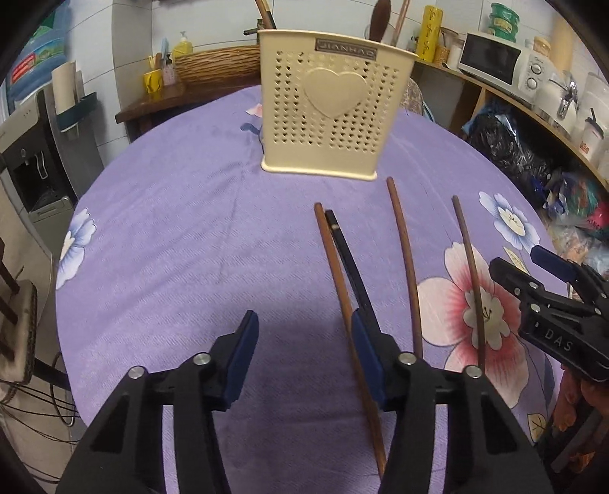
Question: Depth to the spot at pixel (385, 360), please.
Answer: Around 7.5 centimetres

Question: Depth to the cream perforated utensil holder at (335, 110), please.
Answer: Around 18.6 centimetres

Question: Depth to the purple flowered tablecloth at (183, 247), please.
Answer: Around 17.1 centimetres

